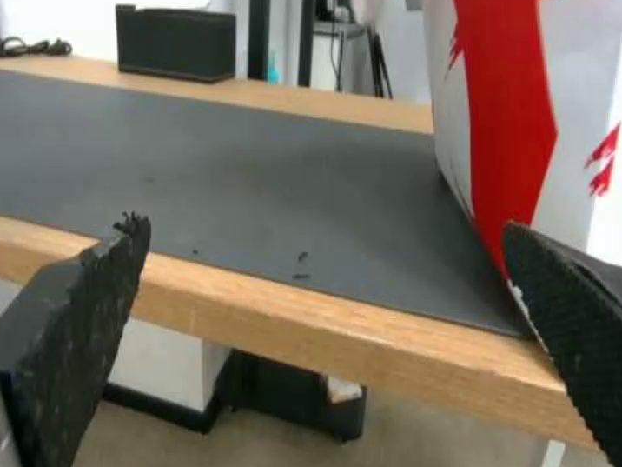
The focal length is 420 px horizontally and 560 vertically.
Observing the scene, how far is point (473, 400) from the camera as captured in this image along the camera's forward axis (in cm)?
25.2

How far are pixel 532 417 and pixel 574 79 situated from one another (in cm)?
13.8

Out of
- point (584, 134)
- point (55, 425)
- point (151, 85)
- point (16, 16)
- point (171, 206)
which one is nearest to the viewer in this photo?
point (55, 425)

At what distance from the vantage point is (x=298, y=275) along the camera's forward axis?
0.964 feet

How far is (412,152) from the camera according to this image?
1.758ft

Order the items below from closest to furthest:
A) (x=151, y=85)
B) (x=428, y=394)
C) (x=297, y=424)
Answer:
(x=428, y=394) < (x=151, y=85) < (x=297, y=424)

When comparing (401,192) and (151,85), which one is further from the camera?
(151,85)

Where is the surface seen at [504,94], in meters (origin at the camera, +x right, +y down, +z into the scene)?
(0.107, -0.058, 0.240)

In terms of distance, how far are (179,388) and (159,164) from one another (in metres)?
0.908

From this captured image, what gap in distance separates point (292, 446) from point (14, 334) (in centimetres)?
120.0

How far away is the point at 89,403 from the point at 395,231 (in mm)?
292

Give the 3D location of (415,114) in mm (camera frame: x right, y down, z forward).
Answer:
(177, -152, 733)

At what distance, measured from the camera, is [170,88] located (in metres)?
0.746

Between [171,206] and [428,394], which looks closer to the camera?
[428,394]

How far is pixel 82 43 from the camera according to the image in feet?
3.233

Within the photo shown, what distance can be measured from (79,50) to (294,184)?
0.840 metres

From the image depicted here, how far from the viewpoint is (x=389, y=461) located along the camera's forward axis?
47.06 inches

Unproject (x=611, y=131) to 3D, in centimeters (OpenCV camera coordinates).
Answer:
(13.3, -3.4, 19.4)

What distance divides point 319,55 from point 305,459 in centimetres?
135.7

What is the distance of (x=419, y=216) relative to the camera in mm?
384

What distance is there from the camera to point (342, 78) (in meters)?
2.171

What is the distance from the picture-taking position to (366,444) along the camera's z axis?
4.031 feet

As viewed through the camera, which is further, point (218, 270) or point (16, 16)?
point (16, 16)
